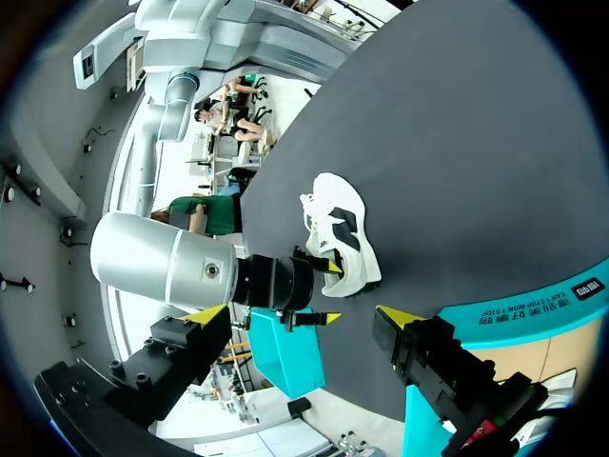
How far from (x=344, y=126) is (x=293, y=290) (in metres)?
0.43

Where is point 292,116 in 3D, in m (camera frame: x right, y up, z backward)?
(-0.127, 1.448, -2.200)

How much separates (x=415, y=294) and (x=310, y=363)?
422 millimetres

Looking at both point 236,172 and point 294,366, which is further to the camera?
point 236,172

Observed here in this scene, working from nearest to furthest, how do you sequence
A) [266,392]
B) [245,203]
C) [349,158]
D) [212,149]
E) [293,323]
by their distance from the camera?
[293,323] < [349,158] < [245,203] < [266,392] < [212,149]

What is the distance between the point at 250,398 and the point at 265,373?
234.4 cm

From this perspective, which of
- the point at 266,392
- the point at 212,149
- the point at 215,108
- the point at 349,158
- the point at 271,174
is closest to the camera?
the point at 349,158

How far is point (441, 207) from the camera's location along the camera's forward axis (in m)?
0.28

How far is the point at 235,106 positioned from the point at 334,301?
3384mm

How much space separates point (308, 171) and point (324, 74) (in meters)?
0.54

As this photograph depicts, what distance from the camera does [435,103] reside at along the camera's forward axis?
0.812ft

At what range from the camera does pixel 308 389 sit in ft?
1.68

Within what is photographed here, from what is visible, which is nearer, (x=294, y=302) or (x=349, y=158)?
(x=294, y=302)

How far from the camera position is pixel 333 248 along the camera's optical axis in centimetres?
40.4

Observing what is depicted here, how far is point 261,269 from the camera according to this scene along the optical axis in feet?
0.84

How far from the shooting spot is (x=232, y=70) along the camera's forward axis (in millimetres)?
565

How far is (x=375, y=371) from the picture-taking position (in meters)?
0.39

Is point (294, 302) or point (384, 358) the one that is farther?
point (384, 358)

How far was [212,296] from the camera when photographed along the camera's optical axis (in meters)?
0.20

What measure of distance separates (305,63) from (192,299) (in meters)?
0.91

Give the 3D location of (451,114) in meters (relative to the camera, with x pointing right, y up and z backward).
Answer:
(0.255, 0.203, -0.228)

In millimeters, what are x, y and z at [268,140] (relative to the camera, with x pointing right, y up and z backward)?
(-478, 1303, -2587)

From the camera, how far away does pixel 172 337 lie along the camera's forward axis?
0.194ft
